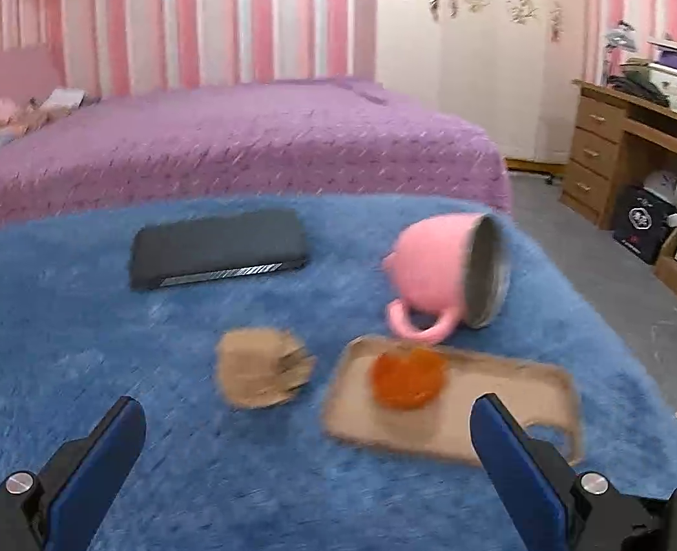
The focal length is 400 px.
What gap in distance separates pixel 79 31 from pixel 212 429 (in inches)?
124.33

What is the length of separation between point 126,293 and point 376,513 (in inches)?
9.86

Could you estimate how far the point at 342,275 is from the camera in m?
0.33

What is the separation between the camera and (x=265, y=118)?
0.99 meters

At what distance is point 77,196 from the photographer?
0.84m

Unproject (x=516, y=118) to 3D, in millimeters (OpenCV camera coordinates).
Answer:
(1200, -1042, 2335)

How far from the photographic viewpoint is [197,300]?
0.29 metres

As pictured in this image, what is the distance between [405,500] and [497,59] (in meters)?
2.64

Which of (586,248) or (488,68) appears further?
(488,68)

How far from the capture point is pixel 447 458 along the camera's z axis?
0.18 m

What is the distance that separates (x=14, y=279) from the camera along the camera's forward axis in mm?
287

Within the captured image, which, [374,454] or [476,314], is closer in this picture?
[374,454]

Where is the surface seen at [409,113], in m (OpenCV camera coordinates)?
(0.224, -0.493, 1.141)

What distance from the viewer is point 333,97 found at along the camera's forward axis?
141.2cm

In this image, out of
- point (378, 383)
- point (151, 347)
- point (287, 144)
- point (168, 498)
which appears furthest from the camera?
point (287, 144)

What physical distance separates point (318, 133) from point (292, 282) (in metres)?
0.70

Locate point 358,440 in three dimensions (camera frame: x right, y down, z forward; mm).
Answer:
(11, 83, 190)

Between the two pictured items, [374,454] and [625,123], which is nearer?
[374,454]

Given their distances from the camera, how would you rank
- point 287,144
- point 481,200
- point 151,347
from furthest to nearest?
point 481,200
point 287,144
point 151,347

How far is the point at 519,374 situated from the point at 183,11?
2941 mm

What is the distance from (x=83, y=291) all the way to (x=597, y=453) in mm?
391

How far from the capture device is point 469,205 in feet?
1.45

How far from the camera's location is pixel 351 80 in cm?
216.5
